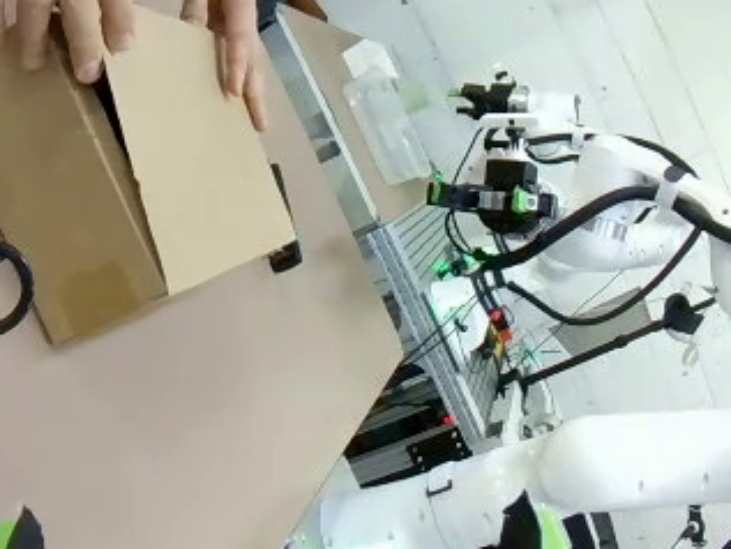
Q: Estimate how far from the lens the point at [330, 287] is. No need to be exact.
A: 97 centimeters
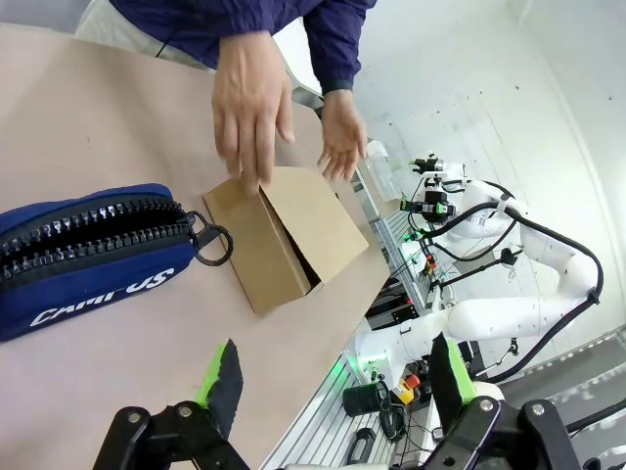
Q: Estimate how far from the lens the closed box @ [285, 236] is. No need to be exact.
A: 46 centimeters
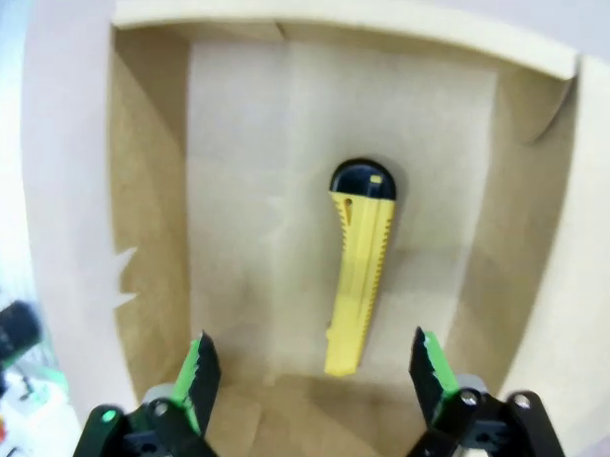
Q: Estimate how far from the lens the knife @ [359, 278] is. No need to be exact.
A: 21 centimeters
